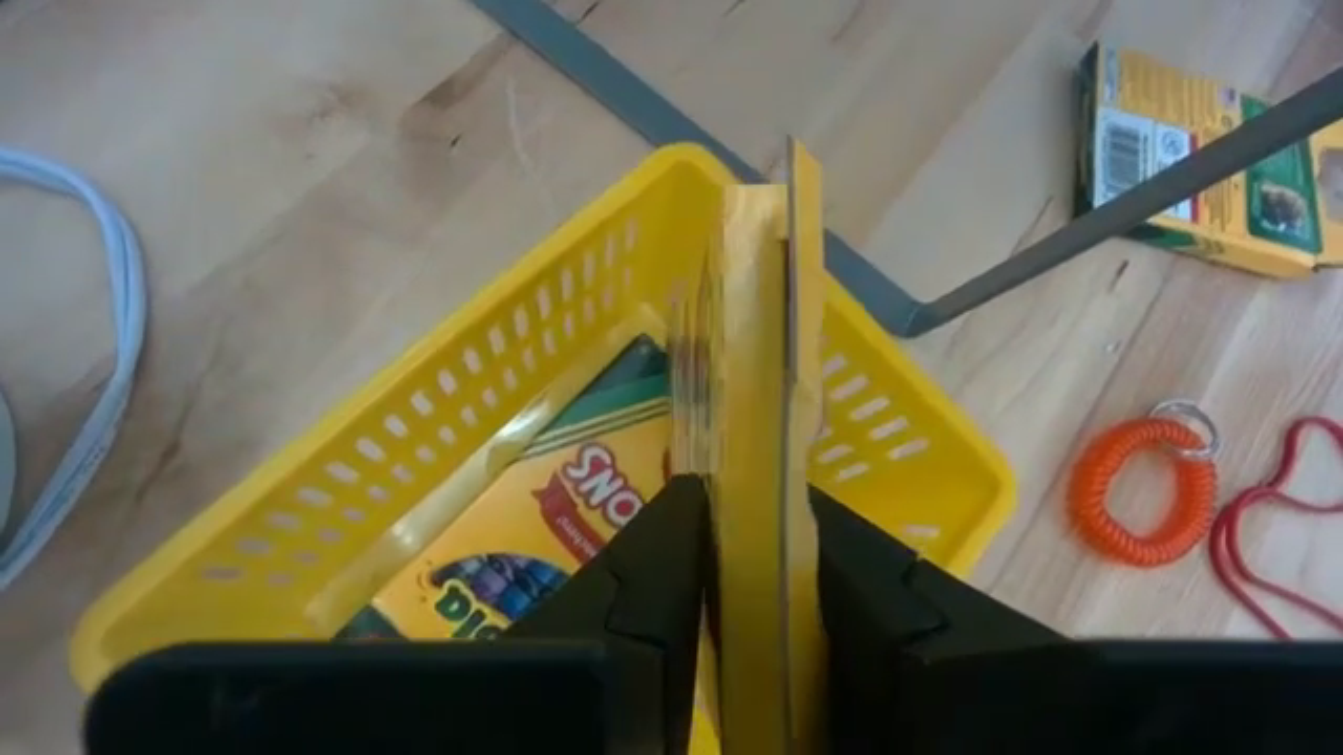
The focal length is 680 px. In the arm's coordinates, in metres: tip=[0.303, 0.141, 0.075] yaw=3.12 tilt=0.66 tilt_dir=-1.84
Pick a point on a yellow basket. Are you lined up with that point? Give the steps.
Yellow basket: pixel (236, 579)
Where the gripper would land if lowered straight down: (738, 502)
Gap right in the picture ≈ -0.090 m
Gap up in the picture ≈ -0.013 m
Picture right, in the arm's axes = (cos(yaw), sin(yaw)) = (cos(3.12), sin(3.12)) = (-1.000, 0.022)
Picture up, in the arm's axes = (-sin(yaw), cos(yaw)) = (-0.022, -1.000)
Move = gap right * picture right + gap up * picture up = -0.090 * (-1.000, 0.022) + (-0.013) * (-0.022, -1.000) = (0.090, 0.011) m
Goal = tip + move = (0.303, 0.141) + (0.090, 0.011) = (0.393, 0.152) m
Distance to move = sqrt(0.090^2 + 0.011^2) = 0.091 m
Lined up (within 0.02 m)? 0.091 >= 0.02, so no
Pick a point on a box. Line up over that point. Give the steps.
Box: pixel (1262, 221)
Where the gripper would land if lowered straight down: (738, 502)
Gap right in the picture ≈ 0.227 m
Gap up in the picture ≈ 0.118 m
Picture right, in the arm's axes = (cos(yaw), sin(yaw)) = (cos(3.12), sin(3.12)) = (-1.000, 0.022)
Picture up, in the arm's axes = (-sin(yaw), cos(yaw)) = (-0.022, -1.000)
Move = gap right * picture right + gap up * picture up = 0.227 * (-1.000, 0.022) + 0.118 * (-0.022, -1.000) = (-0.230, -0.113) m
Goal = tip + move = (0.303, 0.141) + (-0.230, -0.113) = (0.073, 0.028) m
Distance to move = sqrt((-0.230)^2 + (-0.113)^2) = 0.256 m
Lined up already (within 0.02 m)? 0.256 >= 0.02, so no
